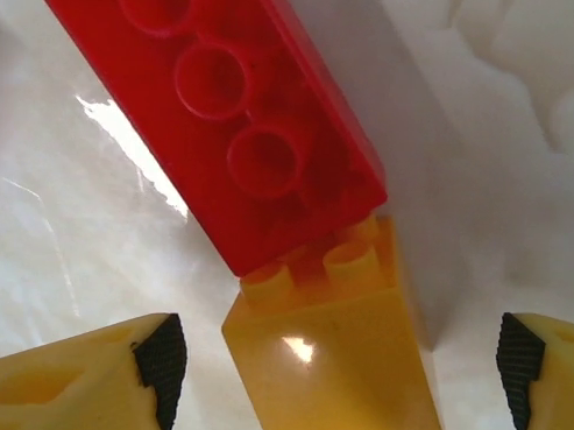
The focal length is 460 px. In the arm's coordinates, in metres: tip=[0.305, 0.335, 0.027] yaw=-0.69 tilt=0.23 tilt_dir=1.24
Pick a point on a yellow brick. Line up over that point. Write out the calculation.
Yellow brick: pixel (328, 345)
Spot straight below the gripper: (343, 336)
Gap right in the picture ≈ -0.002 m
Gap up in the picture ≈ 0.007 m
Picture right, in the arm's axes = (cos(yaw), sin(yaw)) = (cos(-0.69), sin(-0.69)) = (0.771, -0.637)
Picture up, in the arm's axes = (-sin(yaw), cos(yaw)) = (0.637, 0.771)
Move = gap right × picture right + gap up × picture up = -0.002 × (0.771, -0.637) + 0.007 × (0.637, 0.771) = (0.003, 0.007) m
New position = tip + move = (0.305, 0.335) + (0.003, 0.007) = (0.308, 0.342) m
Distance to move = √(0.003² + 0.007²) = 0.008 m
Lined up already (within 0.02 m)? 0.008 < 0.02, so yes
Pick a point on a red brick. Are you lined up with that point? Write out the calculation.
Red brick: pixel (200, 77)
Spot straight below the gripper: (343, 336)
Gap right in the picture ≈ -0.023 m
Gap up in the picture ≈ 0.052 m
Picture right, in the arm's axes = (cos(yaw), sin(yaw)) = (cos(-0.69), sin(-0.69)) = (0.771, -0.637)
Picture up, in the arm's axes = (-sin(yaw), cos(yaw)) = (0.637, 0.771)
Move = gap right × picture right + gap up × picture up = -0.023 × (0.771, -0.637) + 0.052 × (0.637, 0.771) = (0.015, 0.055) m
New position = tip + move = (0.305, 0.335) + (0.015, 0.055) = (0.320, 0.390) m
Distance to move = √(0.015² + 0.055²) = 0.057 m
Lined up (within 0.02 m)? 0.057 ≥ 0.02, so no
